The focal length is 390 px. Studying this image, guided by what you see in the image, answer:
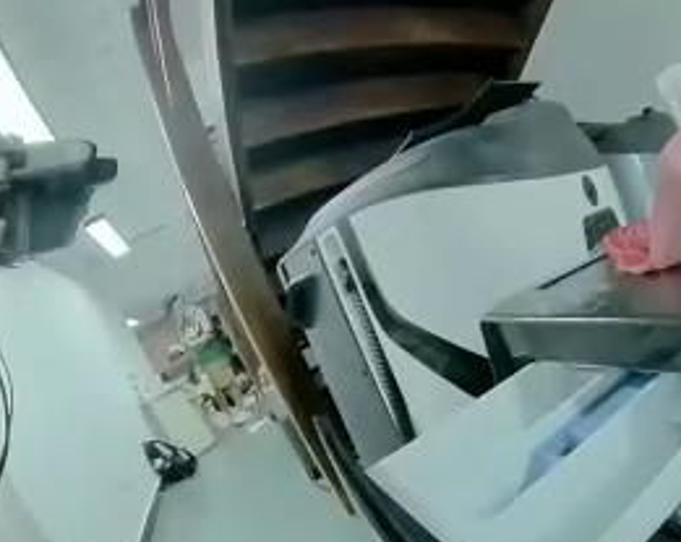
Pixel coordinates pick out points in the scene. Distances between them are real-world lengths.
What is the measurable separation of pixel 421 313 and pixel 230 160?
109.4 centimetres

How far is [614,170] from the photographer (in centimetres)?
90.2

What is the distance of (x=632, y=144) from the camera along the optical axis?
2.916 feet

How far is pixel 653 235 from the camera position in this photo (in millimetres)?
221

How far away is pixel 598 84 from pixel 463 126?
1089 millimetres

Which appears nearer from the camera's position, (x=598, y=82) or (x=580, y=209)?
(x=580, y=209)

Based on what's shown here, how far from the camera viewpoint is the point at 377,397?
73.1cm

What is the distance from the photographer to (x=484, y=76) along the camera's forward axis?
174.6 cm

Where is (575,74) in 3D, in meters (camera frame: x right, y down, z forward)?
(0.861, -0.852, 1.422)

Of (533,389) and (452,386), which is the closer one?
(533,389)

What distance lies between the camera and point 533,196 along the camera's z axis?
0.515 m

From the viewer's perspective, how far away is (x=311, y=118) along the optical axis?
147.9 cm

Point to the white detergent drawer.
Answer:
(570, 454)

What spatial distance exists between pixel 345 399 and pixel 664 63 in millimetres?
1522

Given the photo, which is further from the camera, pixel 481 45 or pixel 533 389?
pixel 481 45

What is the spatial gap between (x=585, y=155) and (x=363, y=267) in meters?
0.429

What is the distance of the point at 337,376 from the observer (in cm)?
85.8

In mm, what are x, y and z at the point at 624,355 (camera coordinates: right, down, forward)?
(147, 37, 169)
